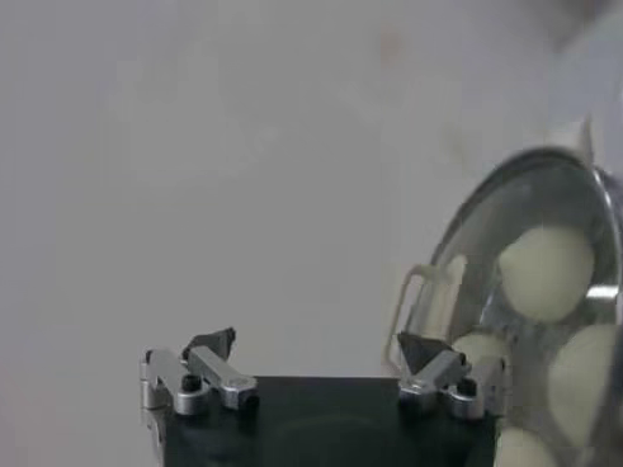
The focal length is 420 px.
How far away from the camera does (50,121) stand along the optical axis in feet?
1.917

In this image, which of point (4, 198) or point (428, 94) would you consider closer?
point (4, 198)

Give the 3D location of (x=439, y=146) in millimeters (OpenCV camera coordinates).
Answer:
(215, -146, 712)

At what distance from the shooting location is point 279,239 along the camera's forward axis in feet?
2.149

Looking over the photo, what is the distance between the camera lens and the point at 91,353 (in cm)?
59.3

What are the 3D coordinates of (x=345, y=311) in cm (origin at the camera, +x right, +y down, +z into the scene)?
(5.4, 12.4, 66.8)

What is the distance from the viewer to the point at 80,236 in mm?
591

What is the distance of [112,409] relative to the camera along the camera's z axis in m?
0.588

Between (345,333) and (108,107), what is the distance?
1.615ft

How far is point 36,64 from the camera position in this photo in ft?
1.921

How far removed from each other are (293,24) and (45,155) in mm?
424

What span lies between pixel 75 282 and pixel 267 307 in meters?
0.280

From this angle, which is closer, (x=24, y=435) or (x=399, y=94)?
(x=24, y=435)

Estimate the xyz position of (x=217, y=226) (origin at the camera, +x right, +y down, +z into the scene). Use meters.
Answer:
(-0.143, -0.010, 0.632)

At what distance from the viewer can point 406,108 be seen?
0.703 metres

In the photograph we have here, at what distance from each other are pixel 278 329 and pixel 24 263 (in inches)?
14.94

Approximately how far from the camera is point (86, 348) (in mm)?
592

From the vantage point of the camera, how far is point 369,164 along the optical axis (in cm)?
68.6

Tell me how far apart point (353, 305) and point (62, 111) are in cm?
52.0

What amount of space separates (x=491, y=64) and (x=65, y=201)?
72.5 cm
